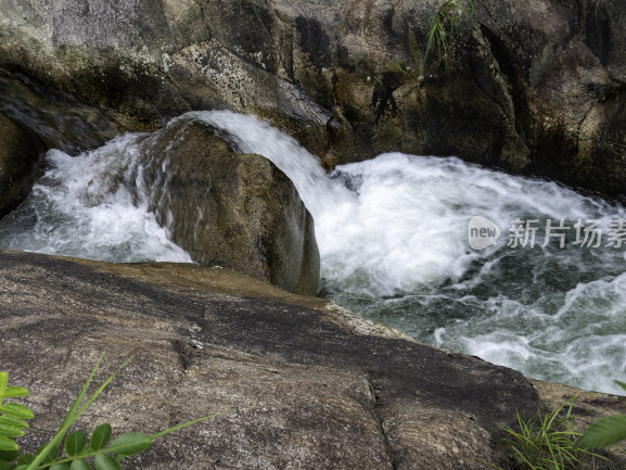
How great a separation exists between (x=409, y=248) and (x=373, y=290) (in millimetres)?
742

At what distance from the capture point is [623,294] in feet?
18.2

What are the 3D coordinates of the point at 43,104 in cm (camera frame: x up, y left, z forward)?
(136, 281, 643)

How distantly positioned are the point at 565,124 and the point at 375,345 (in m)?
4.52

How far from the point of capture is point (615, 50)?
6.23m

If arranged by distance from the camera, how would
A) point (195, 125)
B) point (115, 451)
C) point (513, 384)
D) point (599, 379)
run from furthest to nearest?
point (195, 125)
point (599, 379)
point (513, 384)
point (115, 451)

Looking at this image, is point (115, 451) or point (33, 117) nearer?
point (115, 451)

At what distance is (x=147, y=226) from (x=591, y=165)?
14.7ft

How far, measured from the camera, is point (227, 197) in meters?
4.79

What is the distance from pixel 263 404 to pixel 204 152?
11.5 feet

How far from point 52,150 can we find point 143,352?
4.59 metres

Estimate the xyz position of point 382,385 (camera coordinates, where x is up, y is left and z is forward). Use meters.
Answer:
(-0.58, -0.26, 2.44)

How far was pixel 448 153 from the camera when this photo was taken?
23.4 feet

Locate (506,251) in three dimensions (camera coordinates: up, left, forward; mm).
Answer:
(-156, -1844, 6173)

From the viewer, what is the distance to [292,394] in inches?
83.7

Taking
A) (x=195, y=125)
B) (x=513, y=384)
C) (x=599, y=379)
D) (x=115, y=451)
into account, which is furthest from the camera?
(x=195, y=125)

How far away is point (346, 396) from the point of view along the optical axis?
7.29 ft

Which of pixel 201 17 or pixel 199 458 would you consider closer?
pixel 199 458

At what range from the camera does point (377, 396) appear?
7.66 feet

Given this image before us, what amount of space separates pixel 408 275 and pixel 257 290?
2182mm

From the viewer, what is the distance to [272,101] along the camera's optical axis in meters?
6.71

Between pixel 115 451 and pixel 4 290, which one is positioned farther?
pixel 4 290

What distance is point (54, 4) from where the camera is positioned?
20.7ft
